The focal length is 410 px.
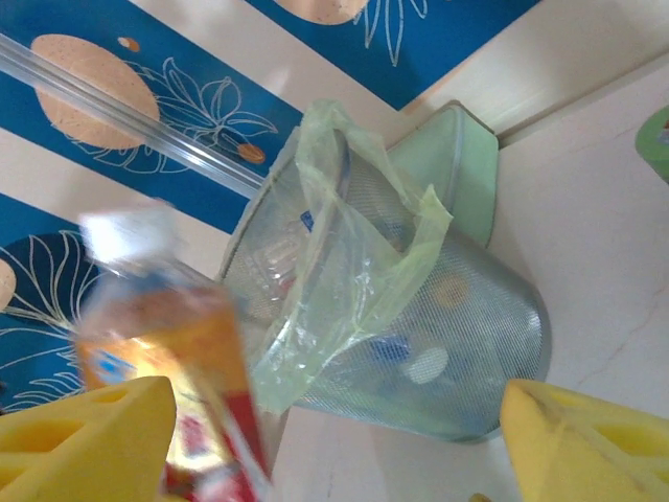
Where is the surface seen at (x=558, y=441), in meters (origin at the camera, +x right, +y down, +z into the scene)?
(0.040, 0.034, 0.072)

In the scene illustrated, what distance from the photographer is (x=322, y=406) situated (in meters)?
0.34

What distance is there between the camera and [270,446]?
79.9 centimetres

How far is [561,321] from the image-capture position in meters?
0.41

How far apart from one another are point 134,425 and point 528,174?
555 mm

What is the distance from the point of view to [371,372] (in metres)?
0.32

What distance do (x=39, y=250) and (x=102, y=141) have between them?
238 mm

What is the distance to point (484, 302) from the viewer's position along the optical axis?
363mm

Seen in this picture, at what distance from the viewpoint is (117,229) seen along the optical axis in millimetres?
143

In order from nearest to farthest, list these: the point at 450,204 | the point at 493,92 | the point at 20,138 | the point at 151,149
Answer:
the point at 450,204, the point at 493,92, the point at 20,138, the point at 151,149

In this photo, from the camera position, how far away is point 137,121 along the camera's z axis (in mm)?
810

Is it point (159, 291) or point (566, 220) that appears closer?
point (159, 291)

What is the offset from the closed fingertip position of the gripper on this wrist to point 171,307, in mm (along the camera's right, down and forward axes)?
(-59, -13, 53)

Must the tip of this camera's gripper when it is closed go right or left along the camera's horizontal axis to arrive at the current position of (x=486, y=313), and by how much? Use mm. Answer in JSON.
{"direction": "right", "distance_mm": 135}

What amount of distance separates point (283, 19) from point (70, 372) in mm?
649

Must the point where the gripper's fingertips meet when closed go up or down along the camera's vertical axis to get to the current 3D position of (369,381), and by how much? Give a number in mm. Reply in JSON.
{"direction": "down", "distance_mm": 67}

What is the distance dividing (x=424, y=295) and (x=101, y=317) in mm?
237

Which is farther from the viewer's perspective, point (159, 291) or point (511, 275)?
point (511, 275)

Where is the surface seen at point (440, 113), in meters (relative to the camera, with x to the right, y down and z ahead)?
(0.160, -0.203, 0.606)

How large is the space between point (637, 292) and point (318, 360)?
29.4 centimetres

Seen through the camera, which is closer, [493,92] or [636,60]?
[636,60]

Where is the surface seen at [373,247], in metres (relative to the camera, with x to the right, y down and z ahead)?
(0.028, -0.003, 0.282)

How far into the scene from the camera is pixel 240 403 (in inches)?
6.15

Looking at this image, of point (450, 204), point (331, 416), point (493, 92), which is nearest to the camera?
point (450, 204)

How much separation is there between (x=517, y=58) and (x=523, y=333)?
0.35m

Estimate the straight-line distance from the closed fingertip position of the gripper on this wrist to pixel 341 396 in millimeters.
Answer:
243

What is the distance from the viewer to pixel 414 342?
0.33 metres
